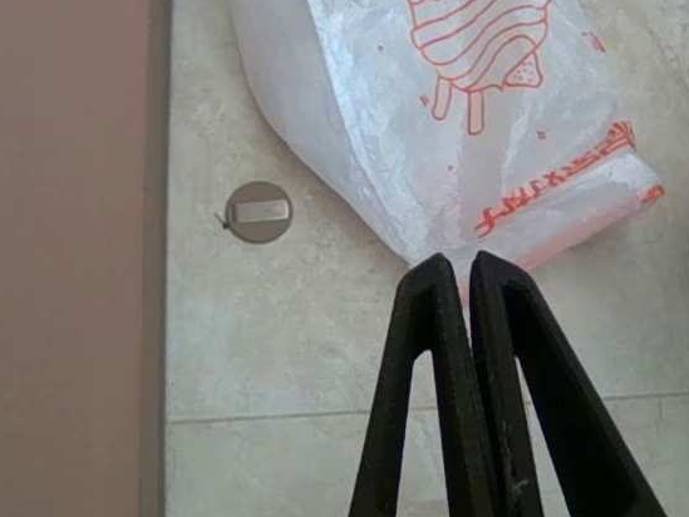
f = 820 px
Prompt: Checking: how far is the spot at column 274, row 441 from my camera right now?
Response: Around 65.7 cm.

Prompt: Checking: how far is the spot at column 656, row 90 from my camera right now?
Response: Around 79.8 cm.

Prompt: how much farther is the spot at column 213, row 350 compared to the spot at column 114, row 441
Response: Around 13.9 cm.

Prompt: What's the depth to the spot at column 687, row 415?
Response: Around 66.9 cm.

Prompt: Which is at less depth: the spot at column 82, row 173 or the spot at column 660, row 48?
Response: The spot at column 82, row 173.

